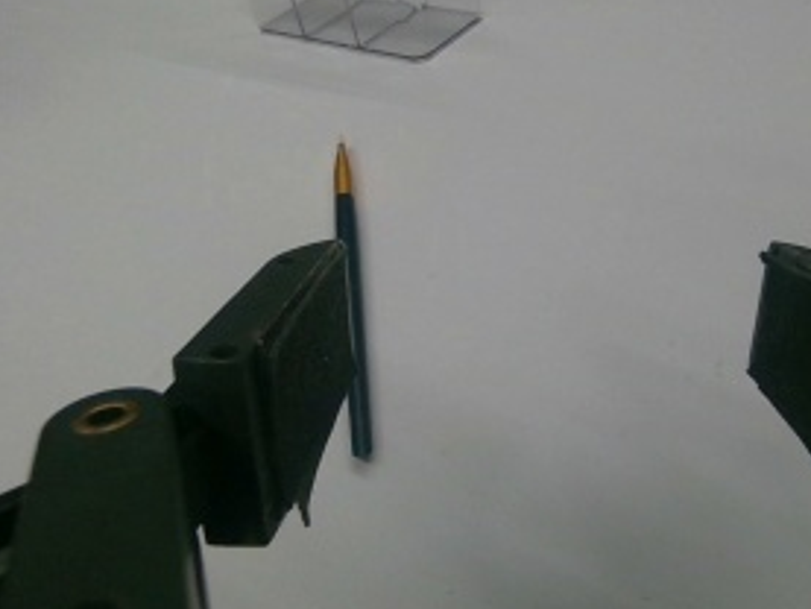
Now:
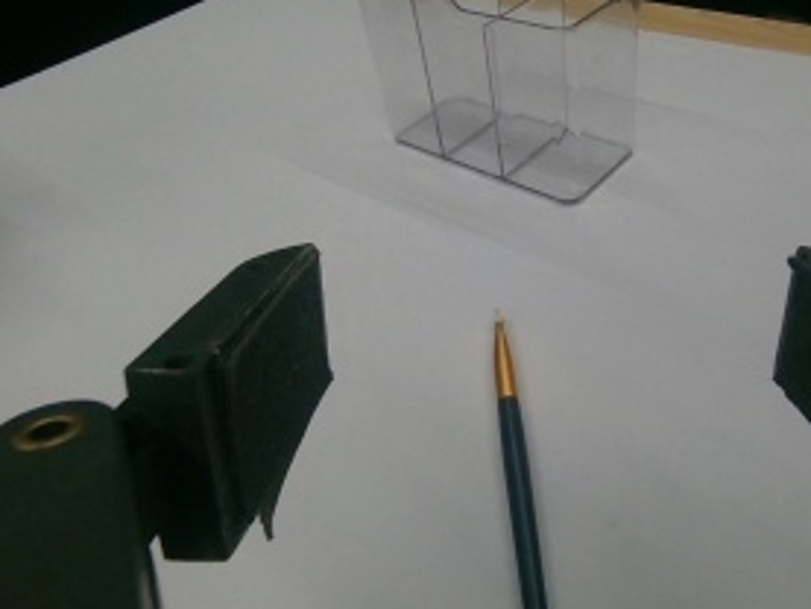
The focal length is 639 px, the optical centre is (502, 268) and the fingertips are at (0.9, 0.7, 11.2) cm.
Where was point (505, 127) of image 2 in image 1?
[361, 11]
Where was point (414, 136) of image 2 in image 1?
[278, 25]
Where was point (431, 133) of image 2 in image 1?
[293, 21]
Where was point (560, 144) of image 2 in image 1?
[412, 18]
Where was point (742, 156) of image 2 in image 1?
[584, 19]
